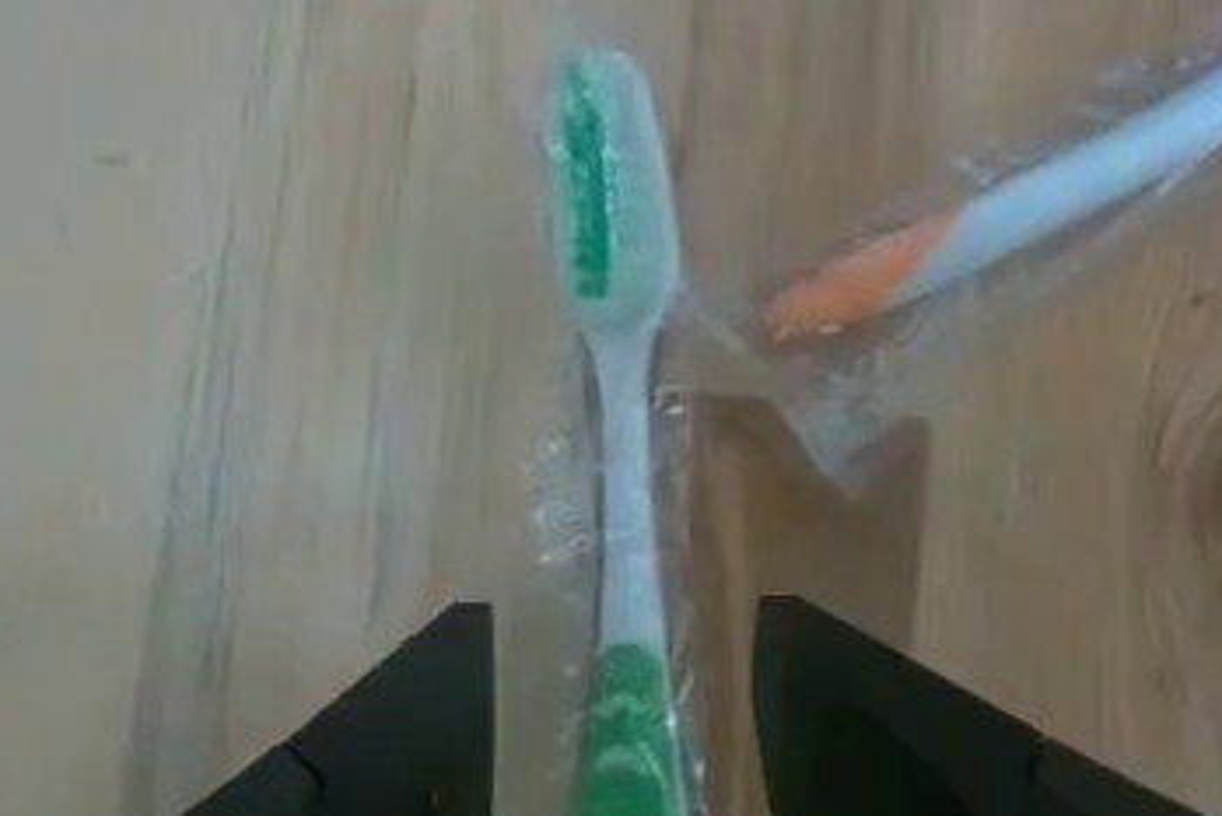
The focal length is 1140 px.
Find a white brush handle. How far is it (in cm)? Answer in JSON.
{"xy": [621, 358], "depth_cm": 13.2}
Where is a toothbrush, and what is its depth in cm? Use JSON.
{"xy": [607, 141], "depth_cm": 13.3}
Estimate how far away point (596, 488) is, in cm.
13.2
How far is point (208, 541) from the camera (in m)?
0.133
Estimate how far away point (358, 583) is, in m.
0.132
